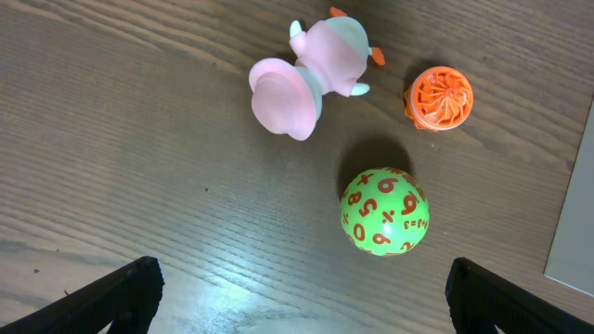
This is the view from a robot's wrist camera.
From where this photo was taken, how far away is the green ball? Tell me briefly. From the viewpoint of this photo, the green ball is 20.2 cm away.
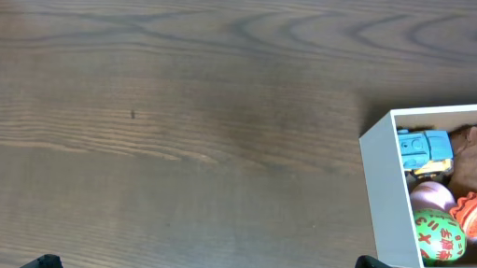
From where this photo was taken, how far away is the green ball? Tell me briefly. From the viewpoint of this photo, the green ball is 32.7 cm away.
